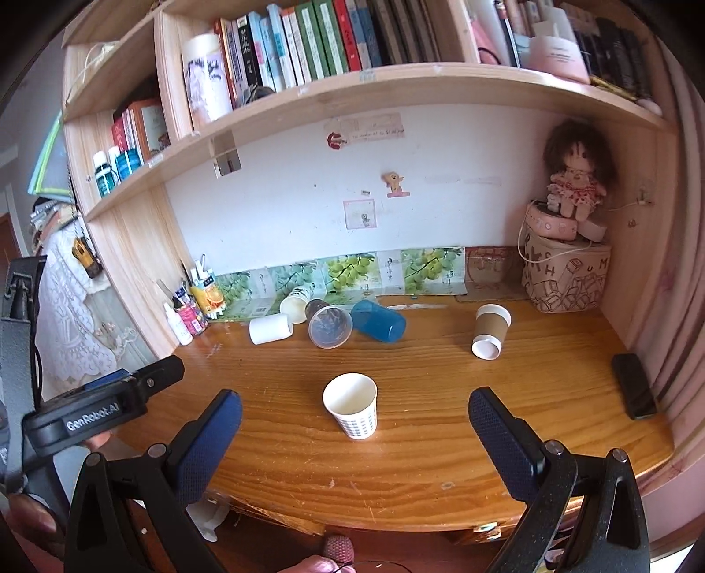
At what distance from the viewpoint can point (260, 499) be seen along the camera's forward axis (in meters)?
0.31

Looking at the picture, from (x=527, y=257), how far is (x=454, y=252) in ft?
0.60

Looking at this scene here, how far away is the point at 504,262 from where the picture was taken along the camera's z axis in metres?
0.61

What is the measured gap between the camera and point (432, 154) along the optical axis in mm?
499

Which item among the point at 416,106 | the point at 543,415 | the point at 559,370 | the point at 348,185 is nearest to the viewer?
the point at 543,415

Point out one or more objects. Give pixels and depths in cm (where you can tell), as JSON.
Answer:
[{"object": "blue cup", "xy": [380, 326], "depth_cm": 52.2}, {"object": "white cup", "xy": [270, 329], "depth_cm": 58.7}, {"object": "cream cup", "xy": [294, 305], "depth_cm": 63.4}, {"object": "black phone", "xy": [635, 386]}, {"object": "wooden desk", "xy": [423, 441], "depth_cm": 35.5}, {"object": "brown-sleeved cup", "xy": [490, 331], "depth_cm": 43.3}]

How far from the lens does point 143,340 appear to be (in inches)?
24.20

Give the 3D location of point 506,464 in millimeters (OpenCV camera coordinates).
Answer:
(53, 54, 74)

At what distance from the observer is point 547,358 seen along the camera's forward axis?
16.32 inches

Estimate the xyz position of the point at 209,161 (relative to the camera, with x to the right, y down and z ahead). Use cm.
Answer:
(-38.8, -39.5, 56.2)

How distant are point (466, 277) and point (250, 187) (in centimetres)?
59.7

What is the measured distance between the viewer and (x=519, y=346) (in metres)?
0.46

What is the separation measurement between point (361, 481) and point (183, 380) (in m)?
0.49

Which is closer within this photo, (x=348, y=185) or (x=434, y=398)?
(x=434, y=398)

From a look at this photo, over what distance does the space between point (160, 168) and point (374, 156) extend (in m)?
0.43

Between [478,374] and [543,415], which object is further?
[478,374]

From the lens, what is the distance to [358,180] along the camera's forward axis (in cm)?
56.1

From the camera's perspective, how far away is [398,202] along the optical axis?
57.8 cm
